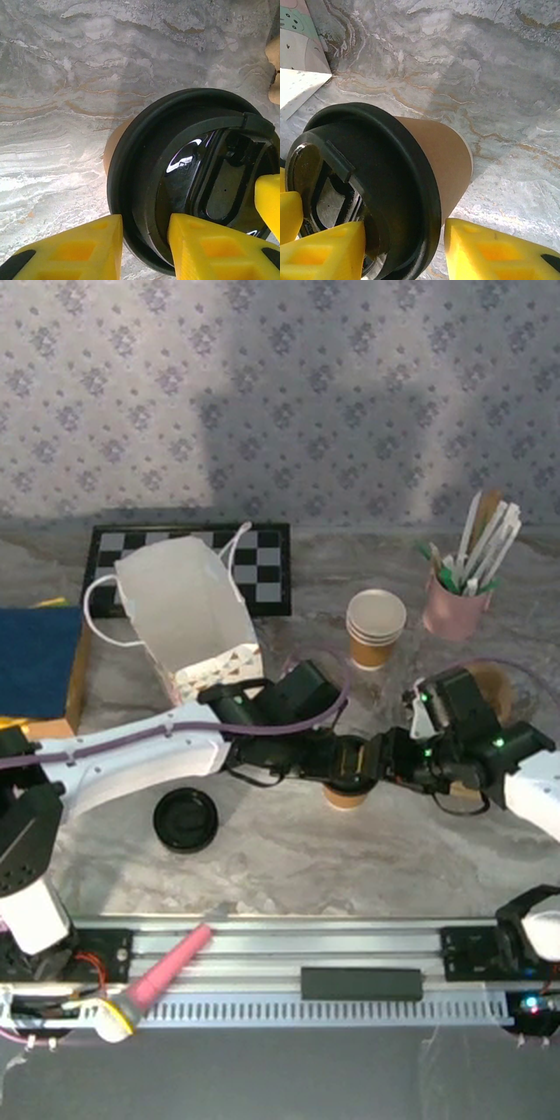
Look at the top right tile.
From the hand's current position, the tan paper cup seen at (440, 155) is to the right.
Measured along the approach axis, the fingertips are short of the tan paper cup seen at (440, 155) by 3.1 cm.
